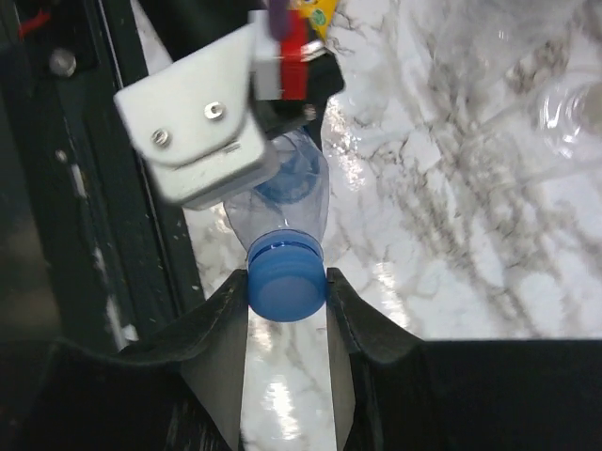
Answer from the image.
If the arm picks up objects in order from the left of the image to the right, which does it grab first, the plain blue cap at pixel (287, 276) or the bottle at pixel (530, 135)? The plain blue cap
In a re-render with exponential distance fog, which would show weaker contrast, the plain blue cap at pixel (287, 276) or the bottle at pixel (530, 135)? The bottle
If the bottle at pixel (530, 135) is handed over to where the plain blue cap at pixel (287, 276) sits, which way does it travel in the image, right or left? Left
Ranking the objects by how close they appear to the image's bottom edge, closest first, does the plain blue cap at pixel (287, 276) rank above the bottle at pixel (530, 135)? Yes
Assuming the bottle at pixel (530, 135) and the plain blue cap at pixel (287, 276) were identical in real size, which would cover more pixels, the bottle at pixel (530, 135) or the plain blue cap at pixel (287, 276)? The plain blue cap
